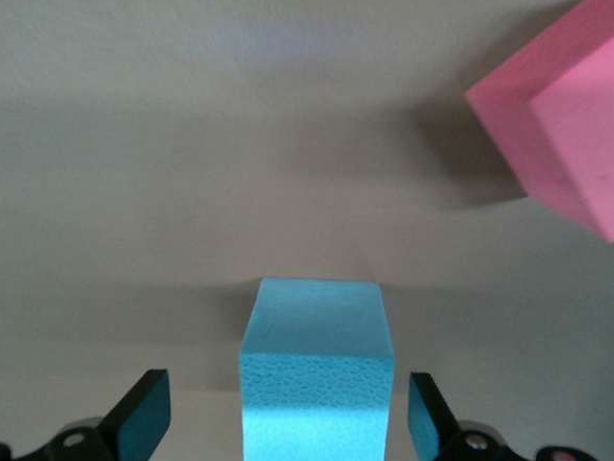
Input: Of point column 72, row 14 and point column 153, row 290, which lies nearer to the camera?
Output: Point column 72, row 14, I think.
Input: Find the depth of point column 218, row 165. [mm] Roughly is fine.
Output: About 185 millimeters.
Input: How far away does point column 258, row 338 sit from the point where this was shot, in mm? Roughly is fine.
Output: 160 millimeters or so.
